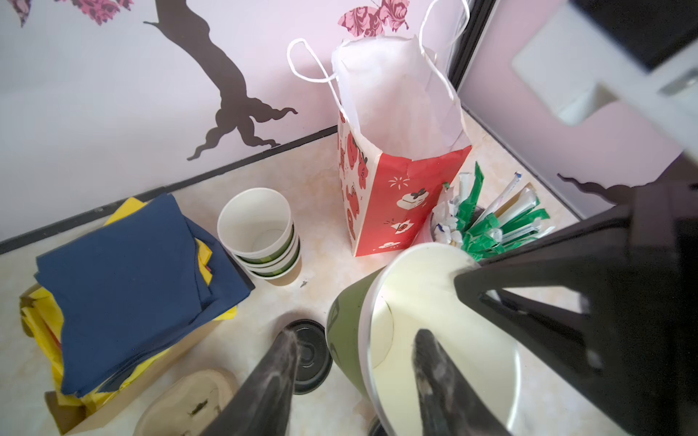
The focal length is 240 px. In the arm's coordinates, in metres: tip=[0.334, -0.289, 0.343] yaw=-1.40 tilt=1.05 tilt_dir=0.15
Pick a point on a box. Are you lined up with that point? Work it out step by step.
Box: at (71, 418)
Going straight down, the gripper lands at: (350, 351)
Offset right in the picture ≈ -0.336 m
Offset up in the picture ≈ -0.042 m
Picture right, in the arm's axes = (cos(yaw), sin(yaw)) = (cos(-1.40), sin(-1.40)) = (0.170, -0.985)
Picture up, in the arm's axes = (-sin(yaw), cos(yaw)) = (0.985, 0.170)
Move = offset right × picture right + offset up × picture up = -0.336 × (0.170, -0.985) + (-0.042) × (0.985, 0.170) = (-0.098, 0.324) m
Goal = tip + move = (0.334, -0.289) + (-0.098, 0.324) = (0.236, 0.035) m
Distance to move = √((-0.098)² + 0.324²) = 0.338 m
Lined up (within 0.02 m)? 0.338 ≥ 0.02, so no
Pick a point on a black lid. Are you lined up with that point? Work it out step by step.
Black lid: at (313, 359)
Going straight down, the gripper lands at: (350, 351)
Offset right in the picture ≈ -0.044 m
Offset up in the picture ≈ 0.013 m, after correcting for the viewing angle (in raw pixels, the point is below the landing spot)
Picture right, in the arm's axes = (cos(yaw), sin(yaw)) = (cos(-1.40), sin(-1.40)) = (0.170, -0.985)
Picture up, in the arm's axes = (-sin(yaw), cos(yaw)) = (0.985, 0.170)
Move = offset right × picture right + offset up × picture up = -0.044 × (0.170, -0.985) + 0.013 × (0.985, 0.170) = (0.005, 0.046) m
Goal = tip + move = (0.334, -0.289) + (0.005, 0.046) = (0.339, -0.243) m
Distance to move = √(0.005² + 0.046²) = 0.046 m
Lined up (within 0.02 m)? 0.046 ≥ 0.02, so no
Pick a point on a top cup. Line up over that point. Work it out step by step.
Top cup: at (255, 220)
Going straight down, the gripper lands at: (350, 351)
Offset right in the picture ≈ -0.131 m
Offset up in the picture ≈ 0.172 m
Picture right, in the arm's axes = (cos(yaw), sin(yaw)) = (cos(-1.40), sin(-1.40)) = (0.170, -0.985)
Picture up, in the arm's axes = (-sin(yaw), cos(yaw)) = (0.985, 0.170)
Move = offset right × picture right + offset up × picture up = -0.131 × (0.170, -0.985) + 0.172 × (0.985, 0.170) = (0.147, 0.158) m
Goal = tip + move = (0.334, -0.289) + (0.147, 0.158) = (0.481, -0.131) m
Distance to move = √(0.147² + 0.158²) = 0.216 m
Lined up already (within 0.02 m)? 0.216 ≥ 0.02, so no
